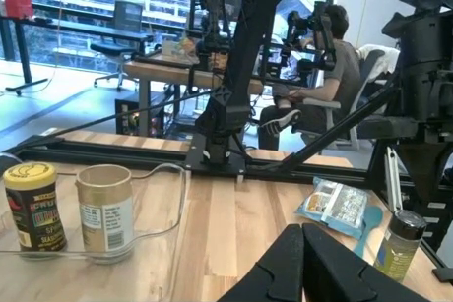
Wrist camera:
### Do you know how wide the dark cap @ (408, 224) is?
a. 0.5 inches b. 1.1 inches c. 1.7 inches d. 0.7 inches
c.

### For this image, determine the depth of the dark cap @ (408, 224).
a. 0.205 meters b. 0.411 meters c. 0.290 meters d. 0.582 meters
b.

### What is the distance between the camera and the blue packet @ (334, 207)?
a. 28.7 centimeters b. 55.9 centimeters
b.

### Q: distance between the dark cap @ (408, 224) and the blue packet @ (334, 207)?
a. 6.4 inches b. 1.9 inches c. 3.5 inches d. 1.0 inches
a.

